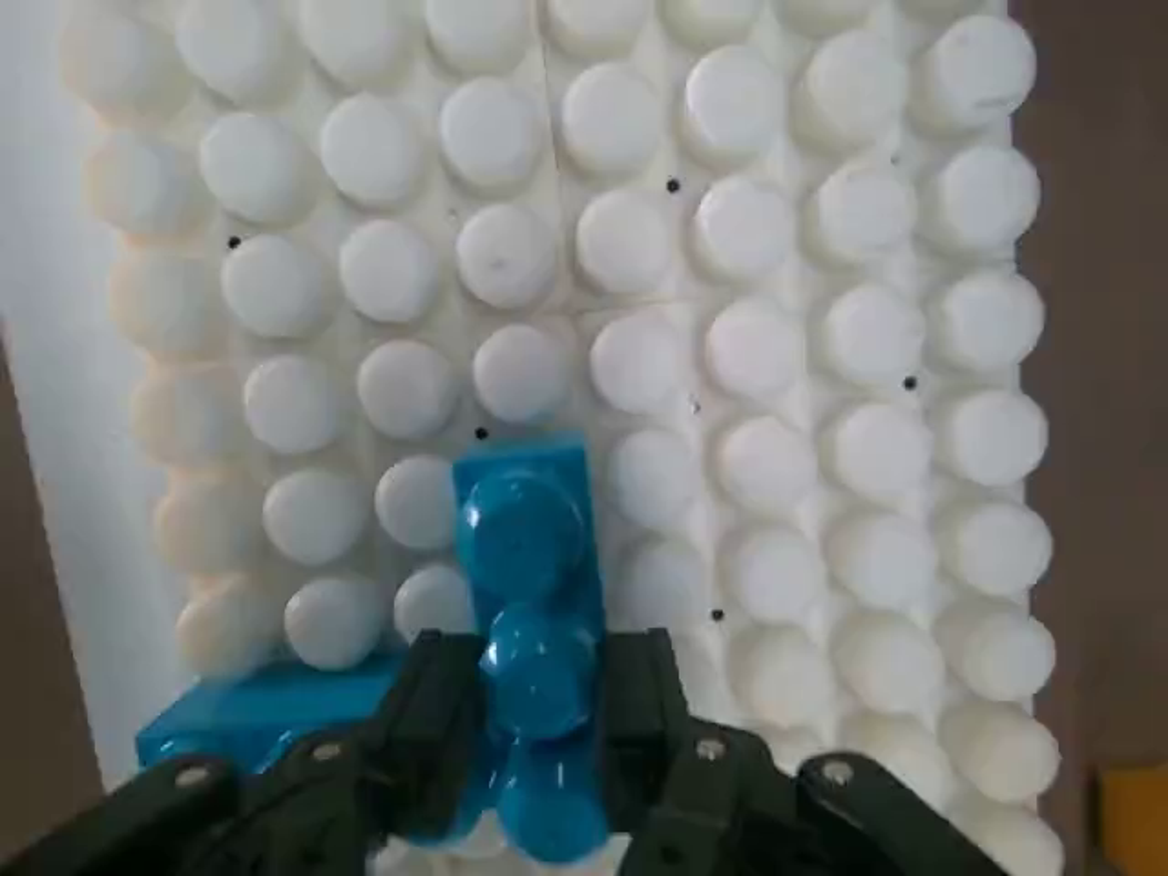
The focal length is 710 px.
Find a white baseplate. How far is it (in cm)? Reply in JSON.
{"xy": [703, 236], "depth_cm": 18.4}
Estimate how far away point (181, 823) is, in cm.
8.6
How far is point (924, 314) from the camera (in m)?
0.192
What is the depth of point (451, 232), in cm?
19.1
